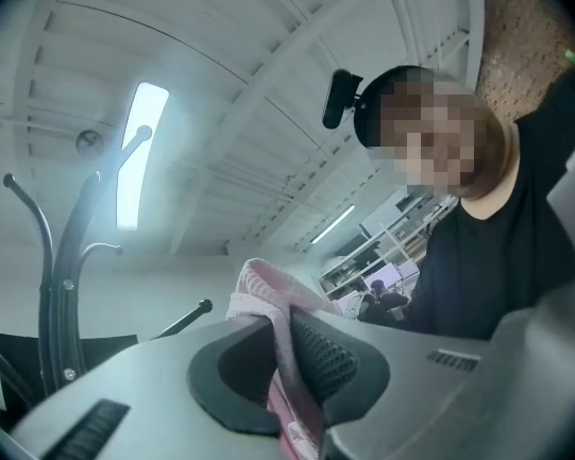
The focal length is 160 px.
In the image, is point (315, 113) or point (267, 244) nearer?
point (315, 113)

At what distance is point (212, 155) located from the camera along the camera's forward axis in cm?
120.8

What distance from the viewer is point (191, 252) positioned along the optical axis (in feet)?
7.080

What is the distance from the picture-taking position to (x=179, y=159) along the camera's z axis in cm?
120.4

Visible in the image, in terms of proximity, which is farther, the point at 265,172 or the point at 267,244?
the point at 267,244

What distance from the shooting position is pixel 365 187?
10.722ft

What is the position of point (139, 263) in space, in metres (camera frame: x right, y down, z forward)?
(-1.794, 0.422, 1.509)

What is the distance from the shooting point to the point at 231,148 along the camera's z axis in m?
1.404

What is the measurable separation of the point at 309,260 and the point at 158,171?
12.320 ft

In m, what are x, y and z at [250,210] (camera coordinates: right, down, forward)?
(-0.549, -0.284, 2.314)

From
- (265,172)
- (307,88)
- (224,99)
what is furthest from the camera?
(265,172)

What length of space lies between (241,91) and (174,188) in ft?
3.650

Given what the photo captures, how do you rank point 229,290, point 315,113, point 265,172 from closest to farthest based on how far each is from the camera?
point 315,113, point 265,172, point 229,290

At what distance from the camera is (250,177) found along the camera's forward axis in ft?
5.974

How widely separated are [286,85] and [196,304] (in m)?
2.536

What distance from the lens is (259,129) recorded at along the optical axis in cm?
138.2

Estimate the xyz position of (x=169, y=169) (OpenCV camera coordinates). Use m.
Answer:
(-1.087, -0.560, 1.222)

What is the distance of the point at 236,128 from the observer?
109.4cm

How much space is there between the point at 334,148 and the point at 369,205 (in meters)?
2.331

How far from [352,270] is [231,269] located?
3.045 m

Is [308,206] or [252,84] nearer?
[252,84]

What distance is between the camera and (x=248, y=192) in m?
2.000

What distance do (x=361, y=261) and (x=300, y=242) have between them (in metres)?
1.694
